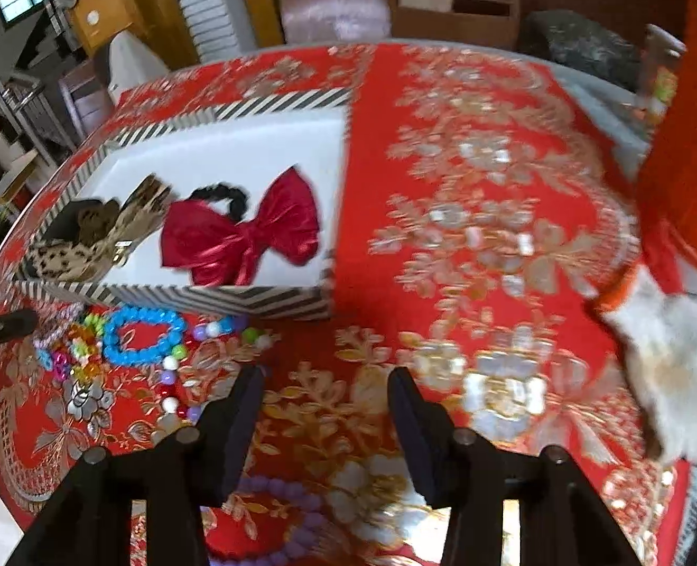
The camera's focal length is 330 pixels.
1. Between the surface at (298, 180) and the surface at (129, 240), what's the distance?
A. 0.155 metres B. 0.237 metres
A. 0.155 metres
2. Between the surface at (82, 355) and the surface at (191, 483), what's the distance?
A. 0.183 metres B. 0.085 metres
A. 0.183 metres
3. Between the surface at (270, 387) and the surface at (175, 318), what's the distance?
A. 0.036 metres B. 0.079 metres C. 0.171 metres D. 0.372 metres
B. 0.079 metres
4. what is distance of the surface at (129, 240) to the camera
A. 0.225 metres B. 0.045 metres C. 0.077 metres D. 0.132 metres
A. 0.225 metres
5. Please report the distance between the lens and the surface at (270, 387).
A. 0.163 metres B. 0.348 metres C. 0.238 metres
A. 0.163 metres
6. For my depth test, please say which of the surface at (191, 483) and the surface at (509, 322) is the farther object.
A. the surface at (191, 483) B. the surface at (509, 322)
B. the surface at (509, 322)
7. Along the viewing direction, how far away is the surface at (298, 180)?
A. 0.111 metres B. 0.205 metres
B. 0.205 metres
